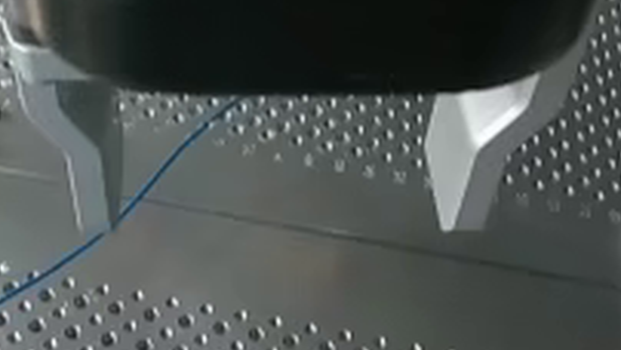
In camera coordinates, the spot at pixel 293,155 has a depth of 60.9 centimeters.
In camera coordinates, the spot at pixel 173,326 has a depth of 51.2 centimeters.
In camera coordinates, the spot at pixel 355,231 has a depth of 57.9 centimeters.
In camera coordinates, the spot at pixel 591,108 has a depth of 68.8 centimeters.
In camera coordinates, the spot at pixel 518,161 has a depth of 64.2 centimeters.
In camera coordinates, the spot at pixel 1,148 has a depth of 56.4 centimeters.
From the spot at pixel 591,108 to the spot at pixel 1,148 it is 40.9 centimeters.
